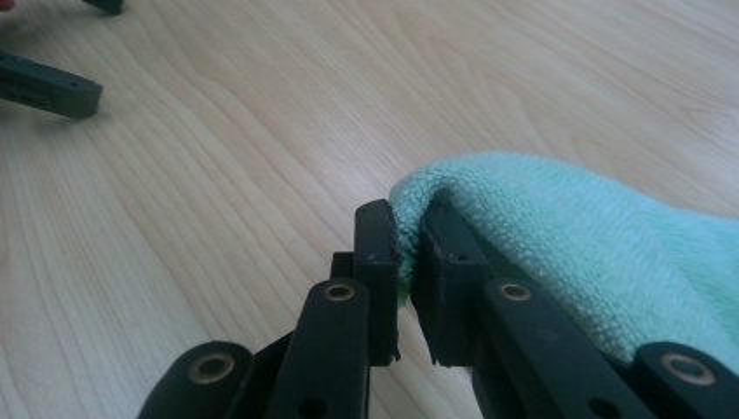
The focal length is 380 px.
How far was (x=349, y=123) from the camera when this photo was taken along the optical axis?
189 mm

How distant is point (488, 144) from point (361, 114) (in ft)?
0.209

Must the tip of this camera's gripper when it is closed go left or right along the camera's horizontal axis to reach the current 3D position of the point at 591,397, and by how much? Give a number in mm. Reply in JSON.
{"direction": "right", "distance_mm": 19}

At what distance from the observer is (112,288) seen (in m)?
0.159

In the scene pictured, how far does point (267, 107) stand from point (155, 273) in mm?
96

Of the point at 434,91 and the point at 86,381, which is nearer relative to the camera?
the point at 86,381

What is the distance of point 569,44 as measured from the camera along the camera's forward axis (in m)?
0.202

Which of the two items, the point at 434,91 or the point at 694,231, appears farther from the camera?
the point at 434,91

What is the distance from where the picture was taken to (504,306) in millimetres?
65

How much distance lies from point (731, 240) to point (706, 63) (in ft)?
0.396

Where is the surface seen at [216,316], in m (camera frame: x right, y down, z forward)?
(-0.061, 0.043, 0.151)

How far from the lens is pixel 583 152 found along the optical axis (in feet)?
0.562

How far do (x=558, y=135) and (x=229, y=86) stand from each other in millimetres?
171

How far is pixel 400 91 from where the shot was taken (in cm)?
19.5

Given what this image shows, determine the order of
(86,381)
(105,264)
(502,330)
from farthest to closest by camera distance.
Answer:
(105,264)
(86,381)
(502,330)

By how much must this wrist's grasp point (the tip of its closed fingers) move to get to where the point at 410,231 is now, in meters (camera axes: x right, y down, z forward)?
(0.001, -0.001, -0.018)

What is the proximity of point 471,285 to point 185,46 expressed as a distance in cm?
22.8

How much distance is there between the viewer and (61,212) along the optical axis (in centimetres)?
17.8

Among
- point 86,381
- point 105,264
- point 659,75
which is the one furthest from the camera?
point 659,75

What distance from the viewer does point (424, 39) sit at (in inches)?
8.32

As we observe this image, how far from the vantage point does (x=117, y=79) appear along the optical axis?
0.708 feet

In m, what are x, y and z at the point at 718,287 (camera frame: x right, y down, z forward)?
(0.101, 0.023, 0.109)

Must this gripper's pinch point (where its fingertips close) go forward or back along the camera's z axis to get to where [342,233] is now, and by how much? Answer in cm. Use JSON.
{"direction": "forward", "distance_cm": 5.0}

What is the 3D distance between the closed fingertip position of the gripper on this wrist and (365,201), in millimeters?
58

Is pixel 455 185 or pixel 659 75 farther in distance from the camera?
pixel 659 75

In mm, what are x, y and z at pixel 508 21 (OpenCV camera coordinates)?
(79, -106, 213)

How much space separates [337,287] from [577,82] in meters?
0.180
